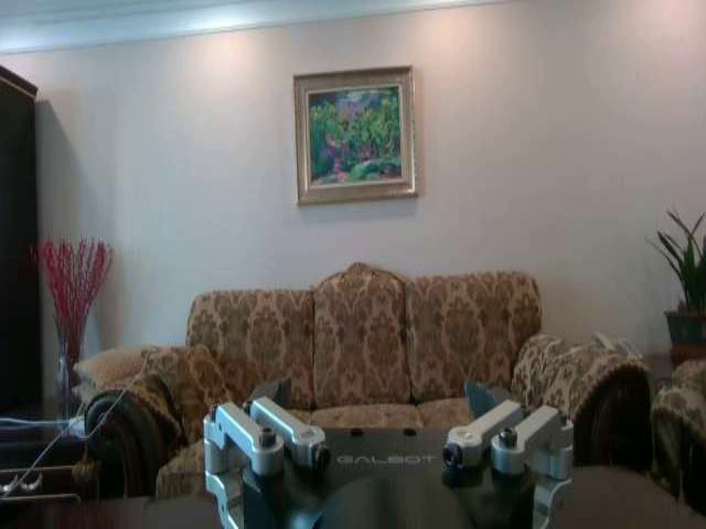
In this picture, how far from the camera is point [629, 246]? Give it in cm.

About 223.6 cm

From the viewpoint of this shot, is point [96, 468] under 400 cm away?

Yes

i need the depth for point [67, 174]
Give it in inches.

About 94.4 in

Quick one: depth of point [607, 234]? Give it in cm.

About 224.4 cm

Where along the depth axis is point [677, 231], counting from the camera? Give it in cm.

About 223.1 cm

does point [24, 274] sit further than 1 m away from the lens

Yes

